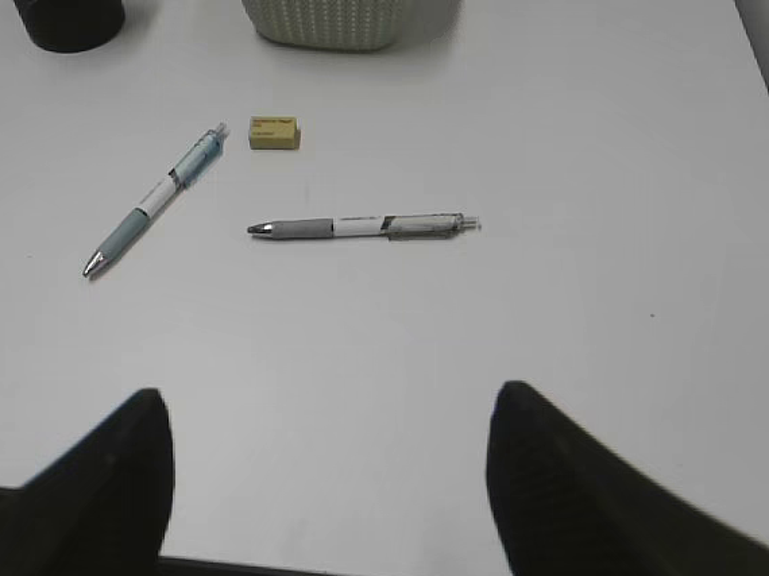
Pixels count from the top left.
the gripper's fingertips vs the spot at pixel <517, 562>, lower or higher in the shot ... Higher.
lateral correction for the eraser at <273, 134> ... Left.
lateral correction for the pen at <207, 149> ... Left.
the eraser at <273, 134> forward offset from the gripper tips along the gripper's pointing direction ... 36 centimeters.
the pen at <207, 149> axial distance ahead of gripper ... 36 centimeters.
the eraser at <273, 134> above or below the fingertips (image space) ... Above.
